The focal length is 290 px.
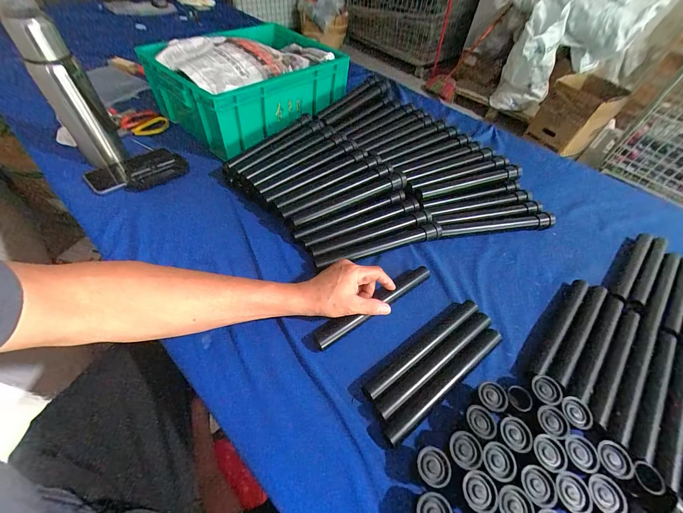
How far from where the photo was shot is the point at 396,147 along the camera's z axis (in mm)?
678

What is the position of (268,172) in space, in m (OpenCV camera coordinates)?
(-0.145, -0.167, 0.580)

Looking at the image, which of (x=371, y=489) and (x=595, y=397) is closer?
(x=371, y=489)

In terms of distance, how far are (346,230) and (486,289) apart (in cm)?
26.3

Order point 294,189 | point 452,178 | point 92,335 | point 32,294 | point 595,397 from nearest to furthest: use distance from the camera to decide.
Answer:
1. point 32,294
2. point 92,335
3. point 595,397
4. point 294,189
5. point 452,178

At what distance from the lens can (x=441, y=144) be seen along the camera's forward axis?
684 millimetres

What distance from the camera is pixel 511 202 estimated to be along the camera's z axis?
2.021 ft

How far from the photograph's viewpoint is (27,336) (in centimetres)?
23.6

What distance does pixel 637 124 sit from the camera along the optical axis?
166.4cm

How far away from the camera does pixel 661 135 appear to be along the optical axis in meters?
1.55

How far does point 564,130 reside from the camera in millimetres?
1687

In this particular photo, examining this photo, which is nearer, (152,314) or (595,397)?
(152,314)

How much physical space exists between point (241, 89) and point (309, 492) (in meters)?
0.64

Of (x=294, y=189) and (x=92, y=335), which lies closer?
(x=92, y=335)

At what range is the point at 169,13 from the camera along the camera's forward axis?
1.07 metres

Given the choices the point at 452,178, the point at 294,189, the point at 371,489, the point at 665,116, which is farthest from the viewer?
the point at 665,116

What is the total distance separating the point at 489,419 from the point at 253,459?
0.909 feet

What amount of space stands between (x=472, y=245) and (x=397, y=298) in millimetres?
203

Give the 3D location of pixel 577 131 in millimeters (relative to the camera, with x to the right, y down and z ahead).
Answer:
(1337, -708, 1646)

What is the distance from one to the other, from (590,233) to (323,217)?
55.6 centimetres

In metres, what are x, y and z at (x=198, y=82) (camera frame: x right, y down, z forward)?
(-0.265, -0.321, 0.537)

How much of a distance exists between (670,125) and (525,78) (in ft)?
3.00

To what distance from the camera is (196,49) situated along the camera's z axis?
0.61 meters
